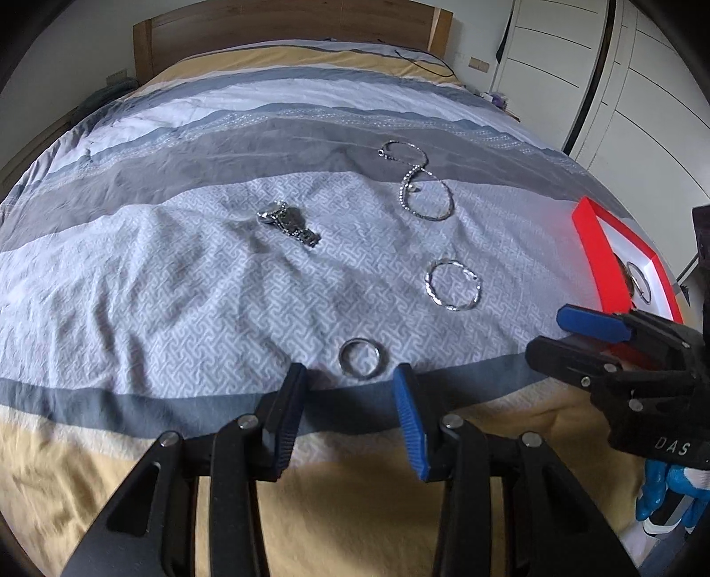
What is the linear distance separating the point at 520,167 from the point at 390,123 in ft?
0.680

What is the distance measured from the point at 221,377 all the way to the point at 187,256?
0.286ft

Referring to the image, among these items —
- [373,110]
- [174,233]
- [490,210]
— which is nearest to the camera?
[174,233]

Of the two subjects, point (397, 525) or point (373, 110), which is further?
point (373, 110)

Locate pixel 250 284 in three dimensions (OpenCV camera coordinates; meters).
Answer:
(-0.056, -0.008, 0.146)

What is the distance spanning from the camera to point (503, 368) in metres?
0.138

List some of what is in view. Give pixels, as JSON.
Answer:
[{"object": "ring", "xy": [360, 357]}]

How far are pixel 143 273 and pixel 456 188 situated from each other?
27.8 cm

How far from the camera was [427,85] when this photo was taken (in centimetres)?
74.2

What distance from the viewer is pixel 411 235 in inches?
7.56

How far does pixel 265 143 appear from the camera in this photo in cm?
25.3

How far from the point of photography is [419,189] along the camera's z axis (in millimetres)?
232

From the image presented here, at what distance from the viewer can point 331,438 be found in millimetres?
106

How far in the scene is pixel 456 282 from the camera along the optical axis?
0.565ft

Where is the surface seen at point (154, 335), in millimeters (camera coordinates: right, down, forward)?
(-108, 20, 121)

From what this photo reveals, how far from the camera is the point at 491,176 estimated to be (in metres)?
0.273

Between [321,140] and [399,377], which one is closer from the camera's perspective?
[399,377]

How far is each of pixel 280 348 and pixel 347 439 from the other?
0.174 ft
